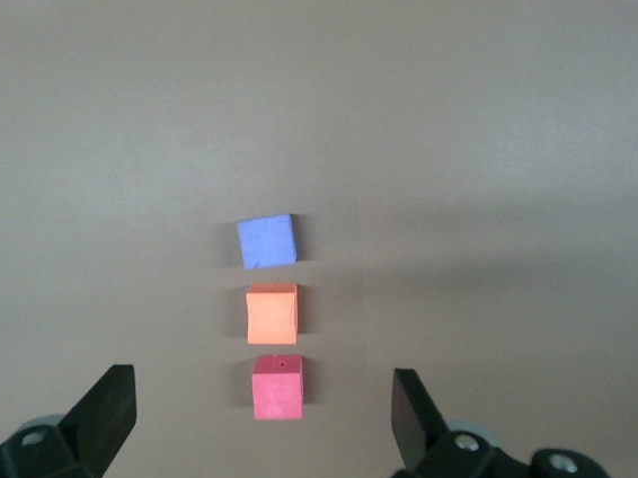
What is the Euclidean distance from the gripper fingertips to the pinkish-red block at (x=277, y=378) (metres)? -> Approximately 0.397m.
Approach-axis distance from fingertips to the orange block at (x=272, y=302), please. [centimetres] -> 36.7cm forward.
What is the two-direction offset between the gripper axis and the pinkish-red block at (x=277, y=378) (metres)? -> The gripper should go 0.008m left and 0.157m down.
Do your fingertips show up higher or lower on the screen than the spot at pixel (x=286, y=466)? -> The fingertips are higher in the 2D image.
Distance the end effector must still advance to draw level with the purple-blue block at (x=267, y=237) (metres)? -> 0.363m ahead.
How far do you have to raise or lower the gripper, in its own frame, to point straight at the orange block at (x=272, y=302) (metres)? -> Shift 0.061m down.
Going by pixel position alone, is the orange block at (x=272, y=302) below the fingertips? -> No.
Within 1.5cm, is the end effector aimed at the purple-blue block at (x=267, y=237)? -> No.
